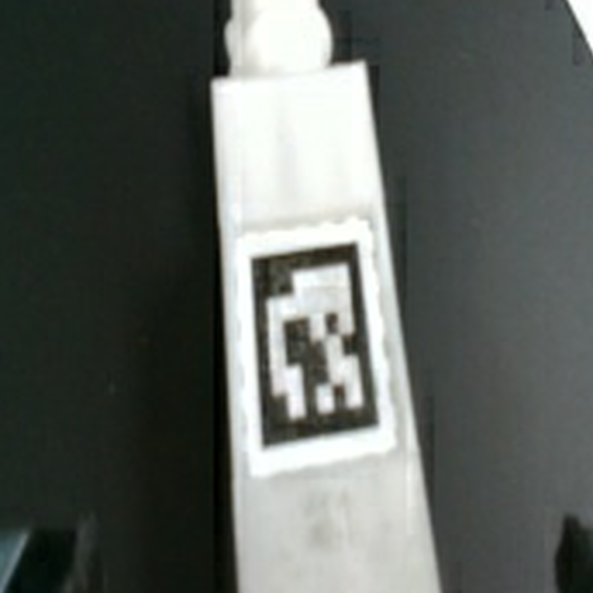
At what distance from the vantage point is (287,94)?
107 mm

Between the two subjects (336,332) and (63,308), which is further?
(63,308)

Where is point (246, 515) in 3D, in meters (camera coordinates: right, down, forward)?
(-0.008, 0.019, 0.086)

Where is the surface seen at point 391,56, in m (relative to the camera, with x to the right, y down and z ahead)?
(0.026, -0.037, 0.150)

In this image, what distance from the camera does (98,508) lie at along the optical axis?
0.382 ft

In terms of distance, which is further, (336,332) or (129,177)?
(129,177)

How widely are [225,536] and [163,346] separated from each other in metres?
0.029

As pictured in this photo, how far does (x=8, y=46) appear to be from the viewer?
14.5 cm

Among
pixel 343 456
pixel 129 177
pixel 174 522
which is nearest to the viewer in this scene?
pixel 343 456

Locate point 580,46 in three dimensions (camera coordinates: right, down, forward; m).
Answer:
(0.081, -0.040, 0.153)

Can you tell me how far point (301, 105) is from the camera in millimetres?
107

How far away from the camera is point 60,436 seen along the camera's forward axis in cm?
12.0

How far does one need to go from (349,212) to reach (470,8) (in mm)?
77

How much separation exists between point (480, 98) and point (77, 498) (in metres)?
0.115

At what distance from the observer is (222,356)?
0.126 m

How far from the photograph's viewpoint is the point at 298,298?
9.7 cm

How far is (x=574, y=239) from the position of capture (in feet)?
0.451

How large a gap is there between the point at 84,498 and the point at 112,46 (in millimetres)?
69

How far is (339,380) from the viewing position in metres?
0.093

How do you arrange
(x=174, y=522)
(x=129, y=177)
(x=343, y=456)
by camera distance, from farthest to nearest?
(x=129, y=177) > (x=174, y=522) > (x=343, y=456)

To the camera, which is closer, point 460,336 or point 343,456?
point 343,456
